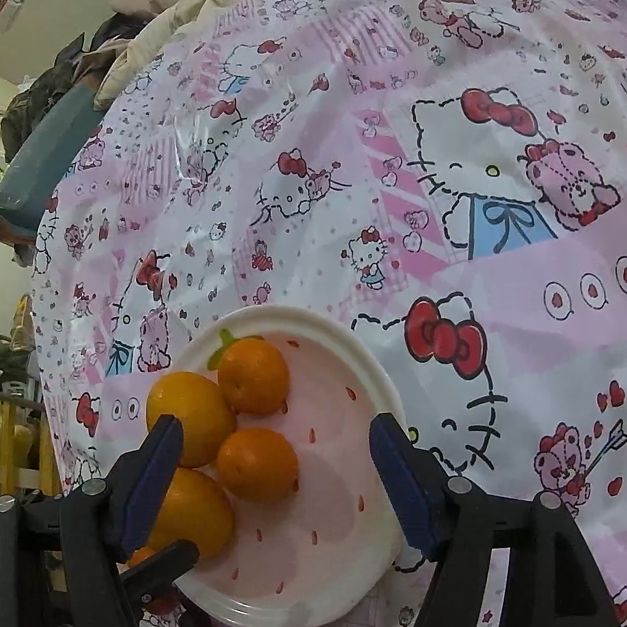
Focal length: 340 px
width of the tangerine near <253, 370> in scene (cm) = 4
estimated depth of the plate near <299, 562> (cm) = 16
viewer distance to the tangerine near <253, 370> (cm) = 19
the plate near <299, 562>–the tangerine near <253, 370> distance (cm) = 12
